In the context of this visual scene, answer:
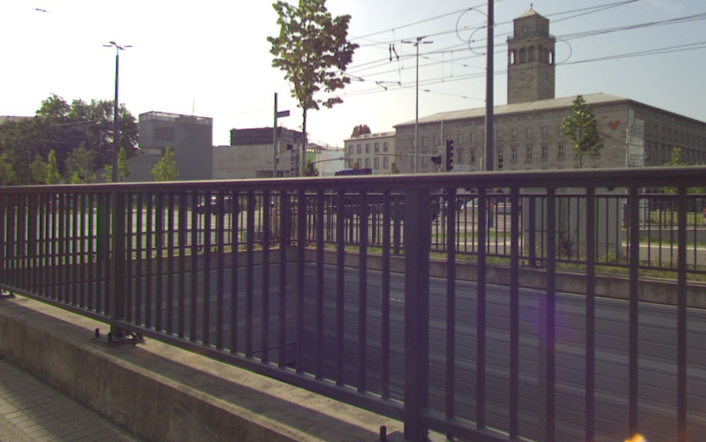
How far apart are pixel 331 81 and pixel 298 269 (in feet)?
13.6

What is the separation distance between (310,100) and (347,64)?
3.60ft

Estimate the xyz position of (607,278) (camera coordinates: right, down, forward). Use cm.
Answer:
(313, 69, 717)

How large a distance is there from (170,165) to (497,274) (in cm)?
6768

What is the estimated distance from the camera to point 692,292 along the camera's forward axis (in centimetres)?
653

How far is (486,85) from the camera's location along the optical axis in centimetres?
2728

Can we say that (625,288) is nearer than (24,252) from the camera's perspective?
No

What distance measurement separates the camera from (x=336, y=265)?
10.6m

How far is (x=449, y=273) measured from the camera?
8.84 m

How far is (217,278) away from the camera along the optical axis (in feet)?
32.8

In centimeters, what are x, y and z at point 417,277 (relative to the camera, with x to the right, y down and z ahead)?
(100, 85, 914)

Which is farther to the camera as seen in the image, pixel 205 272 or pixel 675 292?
pixel 205 272

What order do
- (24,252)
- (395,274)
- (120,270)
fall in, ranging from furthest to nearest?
1. (395,274)
2. (120,270)
3. (24,252)

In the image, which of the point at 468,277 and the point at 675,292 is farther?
the point at 468,277

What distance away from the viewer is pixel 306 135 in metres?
13.1

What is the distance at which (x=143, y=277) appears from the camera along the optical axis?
900cm

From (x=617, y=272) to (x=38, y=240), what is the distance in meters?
7.55

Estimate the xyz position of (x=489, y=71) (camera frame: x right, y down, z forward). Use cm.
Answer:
(650, -691, 2739)

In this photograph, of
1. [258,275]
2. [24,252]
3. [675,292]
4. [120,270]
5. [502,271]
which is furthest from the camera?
[258,275]

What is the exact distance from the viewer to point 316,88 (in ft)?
42.8

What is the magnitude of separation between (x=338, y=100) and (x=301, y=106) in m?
0.85

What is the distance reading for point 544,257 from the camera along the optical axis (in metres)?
9.80

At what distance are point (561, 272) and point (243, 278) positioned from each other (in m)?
5.36
